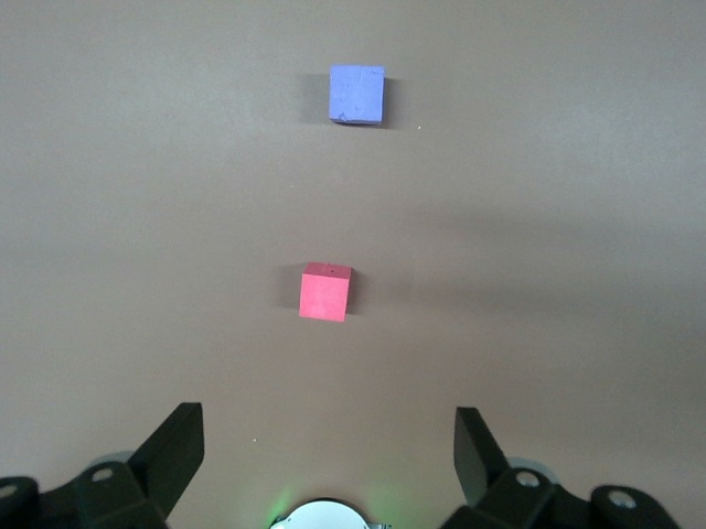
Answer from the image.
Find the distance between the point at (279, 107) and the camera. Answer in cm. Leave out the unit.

54.7

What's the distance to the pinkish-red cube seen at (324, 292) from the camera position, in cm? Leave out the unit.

55.1

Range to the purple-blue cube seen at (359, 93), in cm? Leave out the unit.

48.5

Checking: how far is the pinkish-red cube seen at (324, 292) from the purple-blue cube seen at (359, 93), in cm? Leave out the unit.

24.4

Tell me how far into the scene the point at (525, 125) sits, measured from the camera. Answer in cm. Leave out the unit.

54.3

